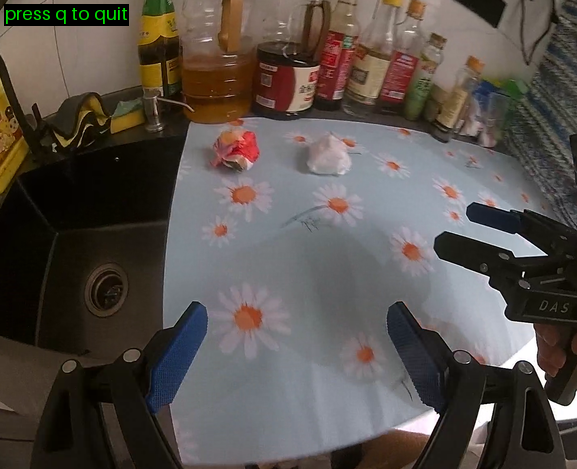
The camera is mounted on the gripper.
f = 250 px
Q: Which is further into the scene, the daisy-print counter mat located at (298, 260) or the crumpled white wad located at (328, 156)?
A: The crumpled white wad.
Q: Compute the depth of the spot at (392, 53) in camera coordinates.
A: 31.3 centimetres.
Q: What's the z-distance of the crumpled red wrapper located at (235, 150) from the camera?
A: 26.4 centimetres.
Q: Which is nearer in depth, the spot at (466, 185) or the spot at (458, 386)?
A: The spot at (458, 386).
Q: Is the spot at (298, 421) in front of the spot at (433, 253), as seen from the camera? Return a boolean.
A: True
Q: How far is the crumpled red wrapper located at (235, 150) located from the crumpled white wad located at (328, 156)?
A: 10.9 centimetres.
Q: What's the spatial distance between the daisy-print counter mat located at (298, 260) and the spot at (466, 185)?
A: 34.3 centimetres.
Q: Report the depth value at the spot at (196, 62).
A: 26.6 centimetres.
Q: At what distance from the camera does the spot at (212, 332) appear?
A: 18.8 centimetres.
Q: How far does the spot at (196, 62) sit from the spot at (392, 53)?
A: 31.1 centimetres.
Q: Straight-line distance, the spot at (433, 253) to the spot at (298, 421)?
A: 23.1 centimetres.
